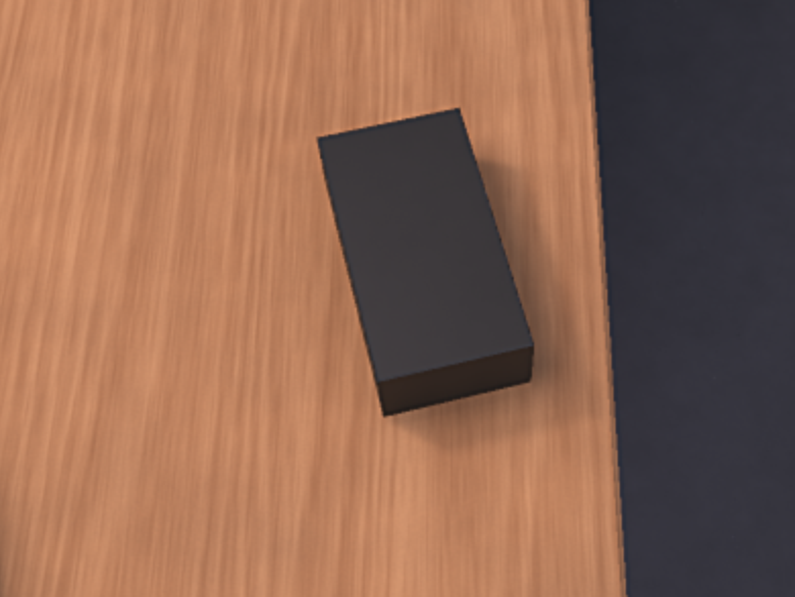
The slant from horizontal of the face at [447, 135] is 0°.
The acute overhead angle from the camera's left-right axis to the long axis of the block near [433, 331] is 77°.
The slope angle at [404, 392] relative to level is 90°.
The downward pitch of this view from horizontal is 61°.
